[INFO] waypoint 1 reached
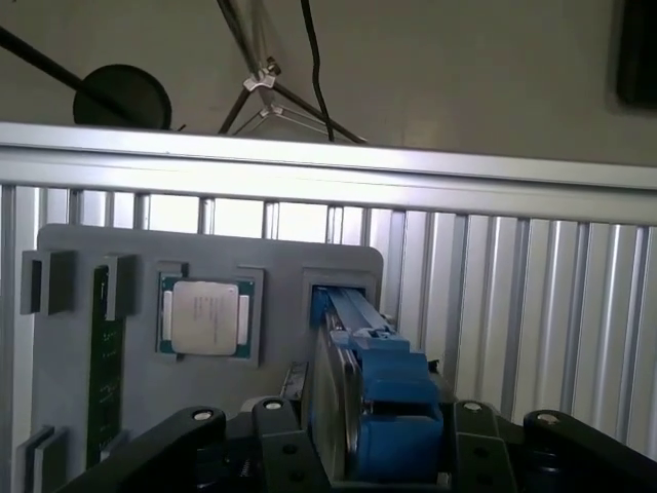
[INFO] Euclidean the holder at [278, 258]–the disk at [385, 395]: 14.6 centimetres
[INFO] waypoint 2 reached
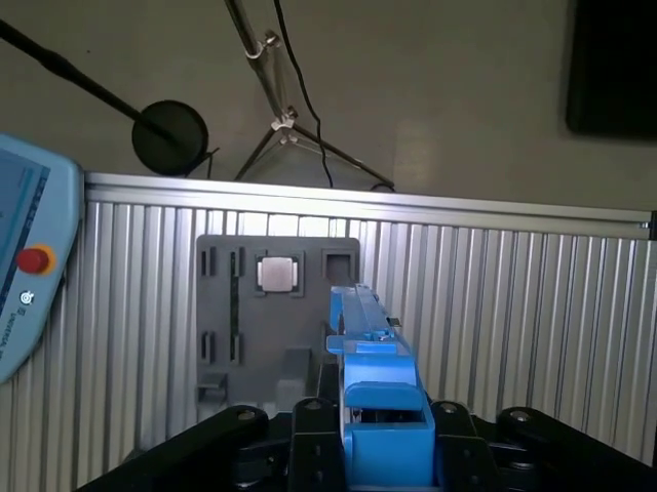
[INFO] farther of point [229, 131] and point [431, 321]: point [229, 131]
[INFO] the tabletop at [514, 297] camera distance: 53.6 centimetres
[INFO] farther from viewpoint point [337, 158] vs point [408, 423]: point [337, 158]
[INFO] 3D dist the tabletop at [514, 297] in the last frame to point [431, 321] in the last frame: 11.4 centimetres
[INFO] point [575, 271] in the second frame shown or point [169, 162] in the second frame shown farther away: point [169, 162] in the second frame shown
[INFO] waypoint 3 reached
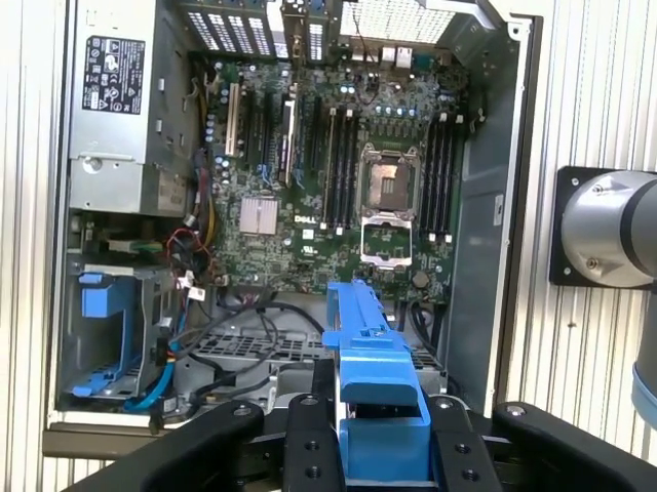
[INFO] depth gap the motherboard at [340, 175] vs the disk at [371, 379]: 40.4 centimetres
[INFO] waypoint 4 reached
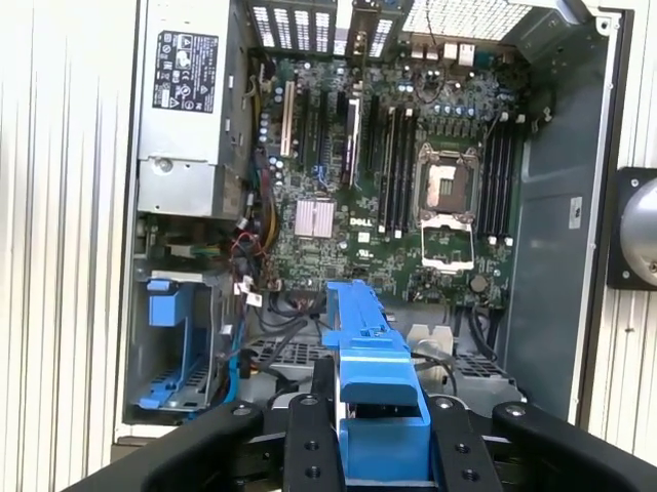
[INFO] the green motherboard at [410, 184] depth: 49.4 centimetres
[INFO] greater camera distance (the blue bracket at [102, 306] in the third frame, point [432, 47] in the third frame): point [432, 47] in the third frame
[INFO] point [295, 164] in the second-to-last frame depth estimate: 50.1 centimetres
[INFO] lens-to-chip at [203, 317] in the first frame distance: 23.1 centimetres
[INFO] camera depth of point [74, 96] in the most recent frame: 50.2 centimetres
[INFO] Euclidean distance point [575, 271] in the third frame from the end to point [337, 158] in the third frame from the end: 89.2 centimetres
